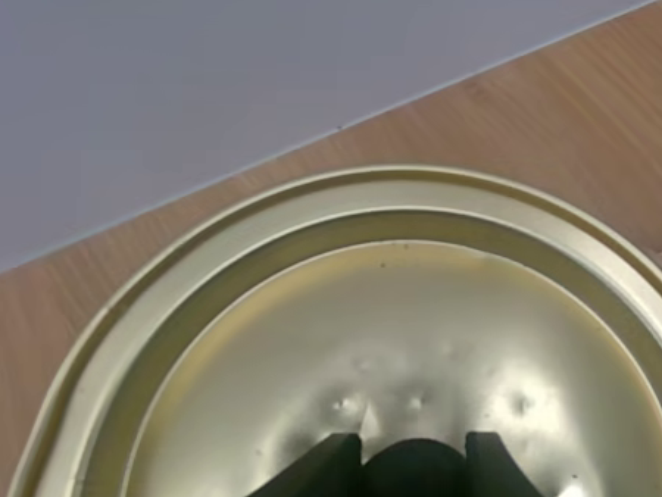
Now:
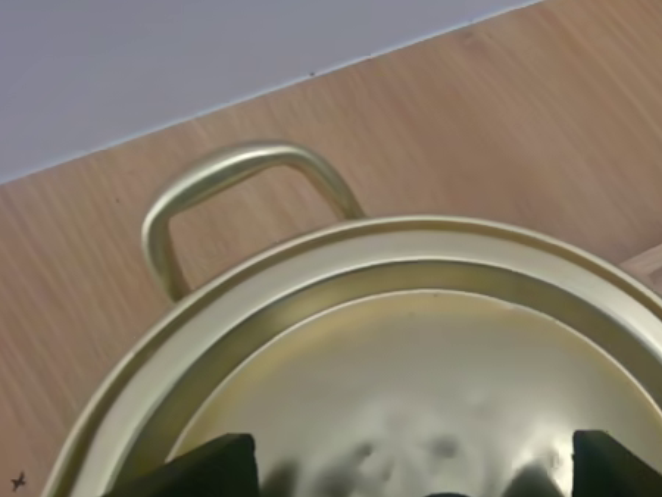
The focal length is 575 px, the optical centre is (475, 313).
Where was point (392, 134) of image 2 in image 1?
hidden
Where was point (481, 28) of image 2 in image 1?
[486, 77]
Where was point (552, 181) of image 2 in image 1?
hidden
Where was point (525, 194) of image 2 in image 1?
hidden
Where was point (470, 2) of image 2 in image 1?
[474, 55]
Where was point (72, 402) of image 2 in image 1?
hidden
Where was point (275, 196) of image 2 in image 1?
hidden
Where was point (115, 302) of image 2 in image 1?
hidden
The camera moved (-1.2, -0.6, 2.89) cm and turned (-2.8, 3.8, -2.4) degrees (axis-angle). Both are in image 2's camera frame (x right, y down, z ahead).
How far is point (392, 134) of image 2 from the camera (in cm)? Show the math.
Match in image 1: hidden, so can't triangulate
Estimated depth ~ 25.0 cm
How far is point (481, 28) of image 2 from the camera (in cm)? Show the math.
Match in image 1: (486, 77)
Lens distortion: small
With the camera's turn undone = (486, 77) rotated by (2.8, -3.8, 2.4) degrees = (458, 43)
Disparity in x = 458 - 481 = -23 px
Pixels from centre = 458 - 475 = -17 px
Depth = (focal length * move right - pixels from centre * move ahead) / disparity = (575 * (-1.2) - (-17) * 2.89) / (-23) = (-690 - (-49.13)) / (-23) = -640.87 / (-23) = 27.9 cm
